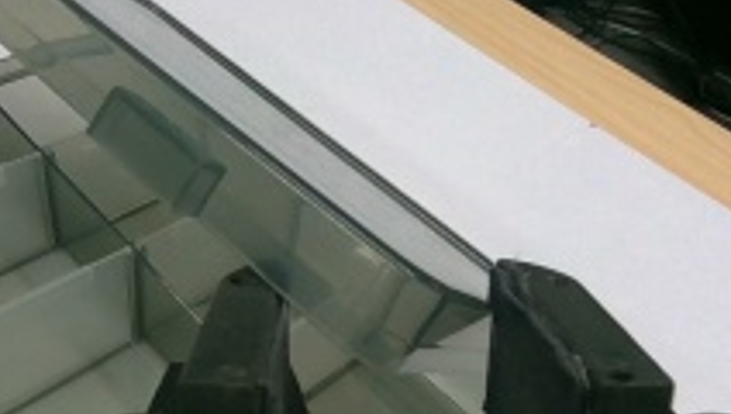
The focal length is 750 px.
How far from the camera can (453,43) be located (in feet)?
1.304

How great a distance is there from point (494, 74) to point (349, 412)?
216 millimetres

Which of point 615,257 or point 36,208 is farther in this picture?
point 615,257

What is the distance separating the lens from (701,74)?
1.789 metres

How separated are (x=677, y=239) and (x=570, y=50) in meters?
0.184

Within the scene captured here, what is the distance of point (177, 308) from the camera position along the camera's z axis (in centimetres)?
19.1

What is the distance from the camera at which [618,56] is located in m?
1.785

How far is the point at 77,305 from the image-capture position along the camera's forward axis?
196 millimetres

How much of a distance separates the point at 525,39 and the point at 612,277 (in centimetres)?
21.3

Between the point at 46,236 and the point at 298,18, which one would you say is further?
the point at 298,18

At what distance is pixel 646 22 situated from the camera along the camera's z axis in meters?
1.933

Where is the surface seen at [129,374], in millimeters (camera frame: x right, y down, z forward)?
(-71, 50, 217)

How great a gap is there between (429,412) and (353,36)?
22.0cm

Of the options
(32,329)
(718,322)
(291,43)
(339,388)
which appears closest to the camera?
(32,329)

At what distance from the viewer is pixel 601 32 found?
6.087 ft

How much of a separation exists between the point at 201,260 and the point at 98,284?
3.8 centimetres

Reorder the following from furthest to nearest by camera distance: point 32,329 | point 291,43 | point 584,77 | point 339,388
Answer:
point 584,77, point 291,43, point 339,388, point 32,329

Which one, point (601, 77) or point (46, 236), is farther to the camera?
point (601, 77)

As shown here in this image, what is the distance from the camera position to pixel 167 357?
0.217 metres

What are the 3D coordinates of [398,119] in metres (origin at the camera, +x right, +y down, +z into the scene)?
(0.014, -0.038, 0.340)

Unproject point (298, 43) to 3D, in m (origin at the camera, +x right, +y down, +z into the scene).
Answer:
(-0.033, -0.079, 0.371)

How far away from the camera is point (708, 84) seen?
1.784m

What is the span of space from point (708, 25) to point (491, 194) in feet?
5.815
